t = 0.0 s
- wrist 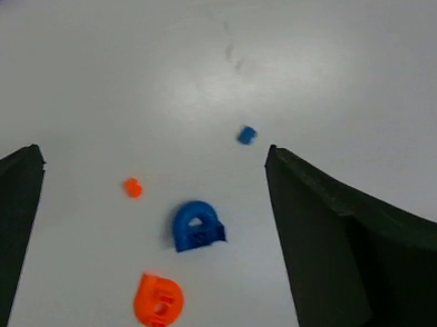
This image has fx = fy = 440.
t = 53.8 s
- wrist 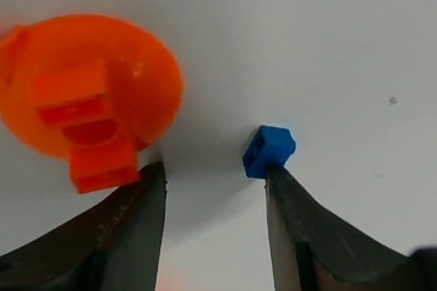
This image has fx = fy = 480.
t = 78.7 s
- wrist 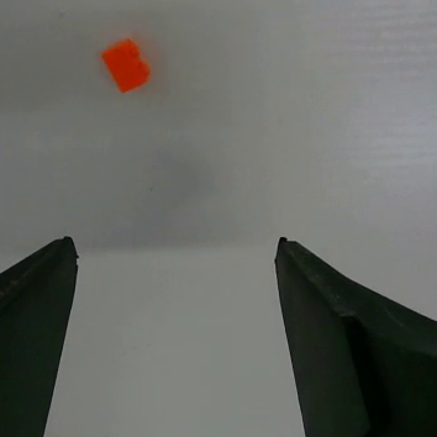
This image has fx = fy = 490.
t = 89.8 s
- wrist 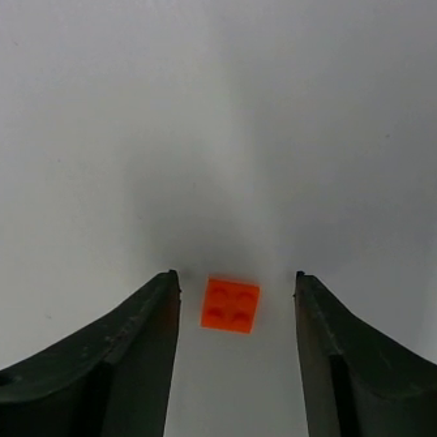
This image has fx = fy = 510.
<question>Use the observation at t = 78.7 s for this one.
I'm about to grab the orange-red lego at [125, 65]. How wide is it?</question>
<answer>0.014 m</answer>
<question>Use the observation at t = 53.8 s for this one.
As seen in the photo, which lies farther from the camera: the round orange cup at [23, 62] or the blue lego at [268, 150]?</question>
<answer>the blue lego</answer>
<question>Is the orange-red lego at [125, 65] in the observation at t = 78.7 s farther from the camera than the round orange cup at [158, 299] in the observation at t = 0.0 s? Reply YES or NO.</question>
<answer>NO</answer>
